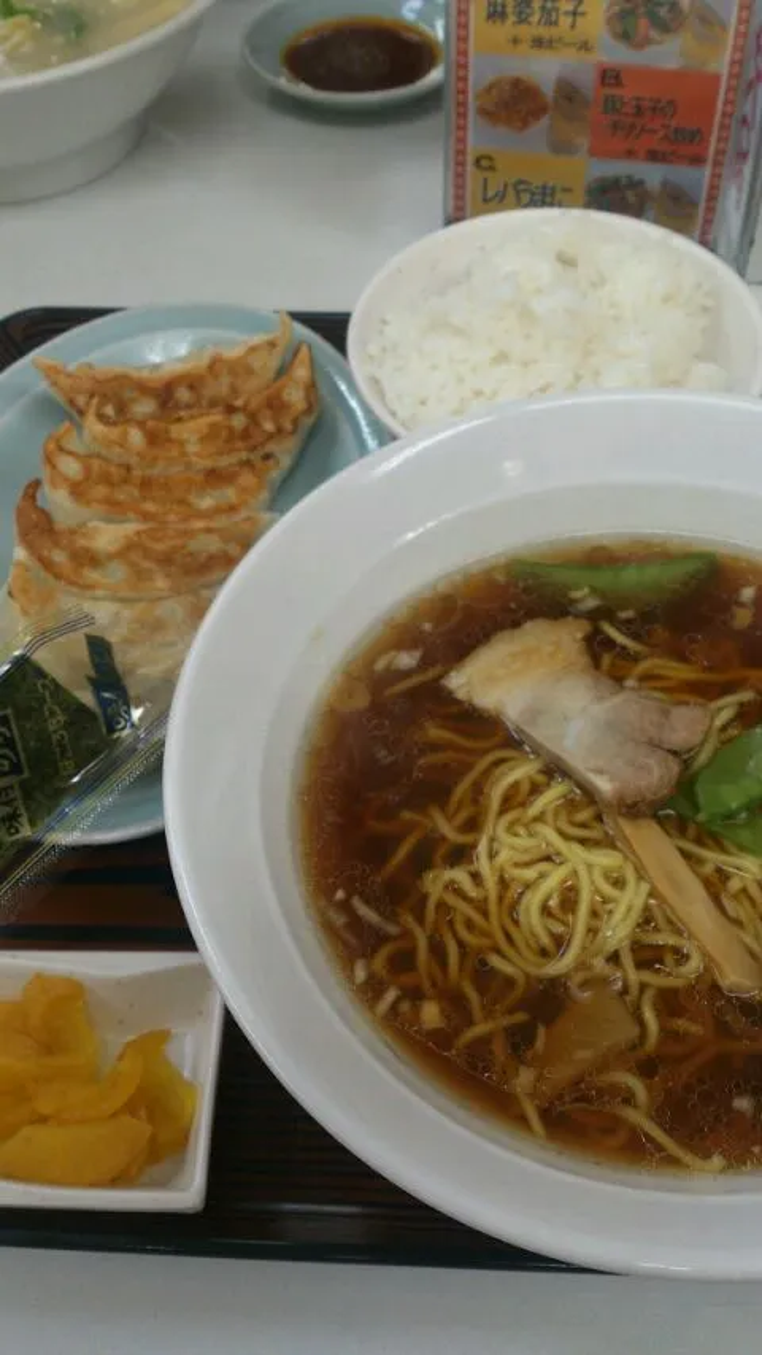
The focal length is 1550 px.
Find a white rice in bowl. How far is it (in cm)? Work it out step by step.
Location: (543, 324)
Edges: (365, 350), (715, 299)
Size in pixels = √((715 - 365)² + (350 - 299)²) = 354 px
True size ≈ 11.0 cm
Distance from the camera = focal length × true size / size in pixels = 1550 × 11.0 / 354 = 48.2 cm
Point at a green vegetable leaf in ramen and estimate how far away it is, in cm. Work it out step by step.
Location: (621, 579)
Edges: (515, 577), (711, 574)
Size in pixels = √((711 - 515)² + (577 - 574)²) = 196 px
True size ≈ 5.3 cm
Distance from the camera = focal length × true size / size in pixels = 1550 × 5.3 / 196 = 41.9 cm
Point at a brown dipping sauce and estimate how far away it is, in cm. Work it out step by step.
Location: (361, 54)
Edges: (281, 57), (440, 51)
Size in pixels = √((440 - 281)² + (57 - 51)²) = 159 px
True size ≈ 6.3 cm
Distance from the camera = focal length × true size / size in pixels = 1550 × 6.3 / 159 = 61.4 cm
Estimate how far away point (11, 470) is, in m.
0.498
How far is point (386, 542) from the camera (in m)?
0.387
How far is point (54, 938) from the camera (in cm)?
39.9
